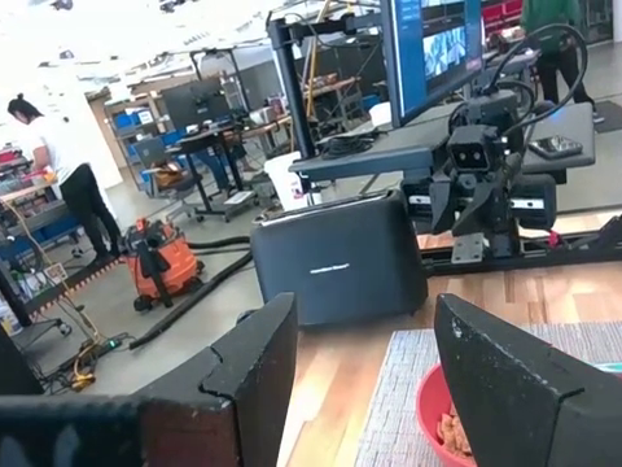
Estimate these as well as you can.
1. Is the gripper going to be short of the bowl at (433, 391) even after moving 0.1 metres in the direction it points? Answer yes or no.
yes
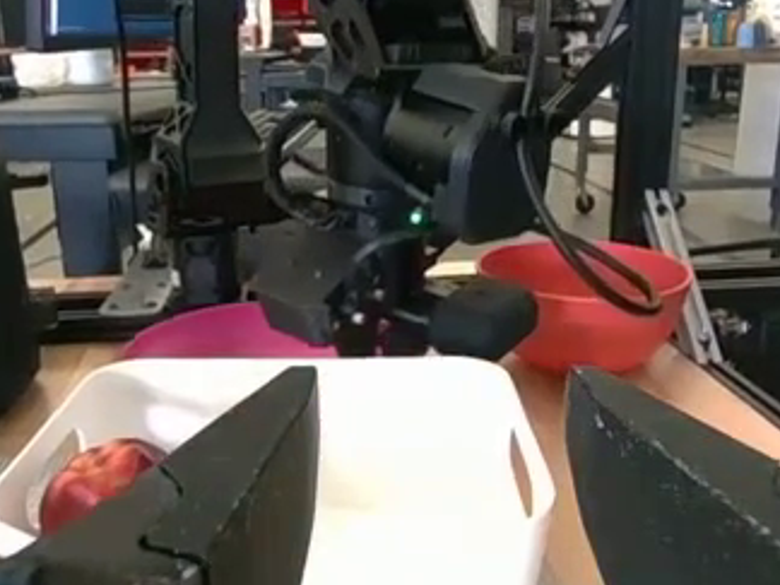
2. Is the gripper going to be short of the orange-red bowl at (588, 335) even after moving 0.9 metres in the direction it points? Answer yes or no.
no
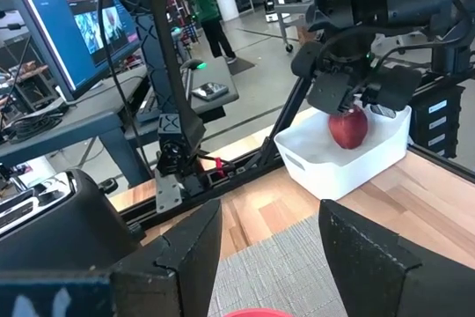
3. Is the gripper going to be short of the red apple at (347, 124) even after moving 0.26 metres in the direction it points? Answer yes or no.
yes
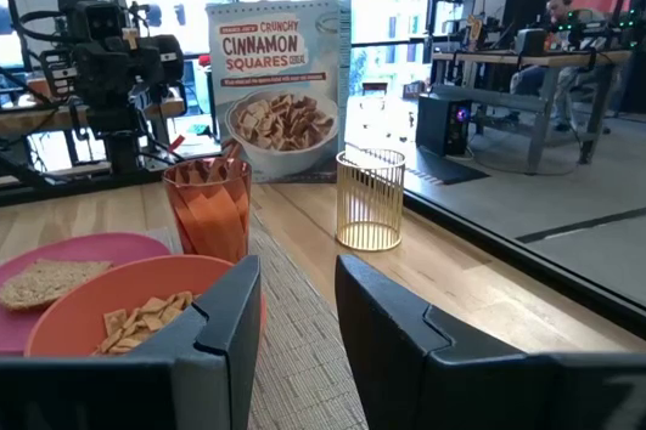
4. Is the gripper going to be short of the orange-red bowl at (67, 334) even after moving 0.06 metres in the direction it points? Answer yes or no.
yes
